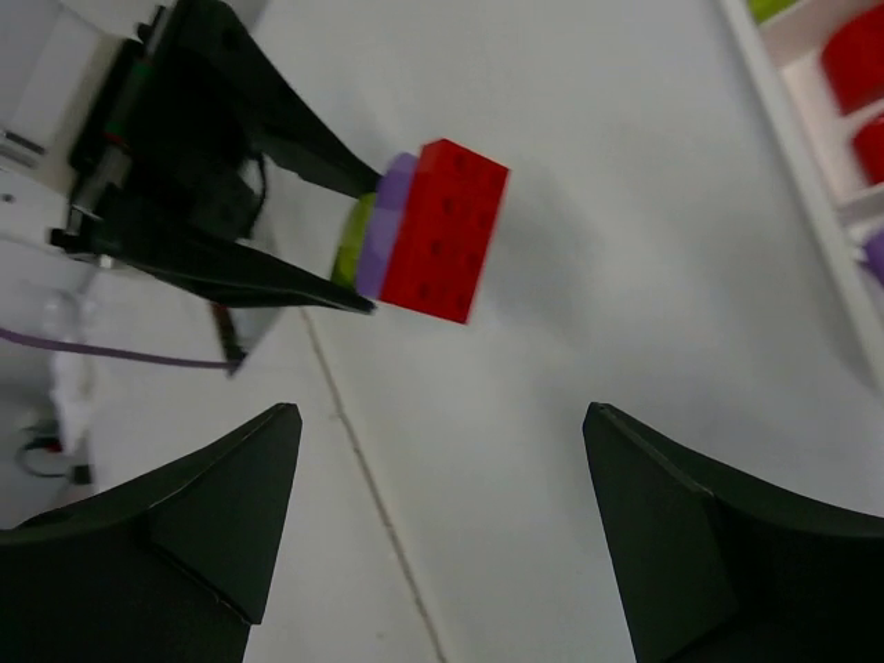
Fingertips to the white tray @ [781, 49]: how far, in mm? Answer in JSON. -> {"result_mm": 235}
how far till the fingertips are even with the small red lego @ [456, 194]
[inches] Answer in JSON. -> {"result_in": 3.5}
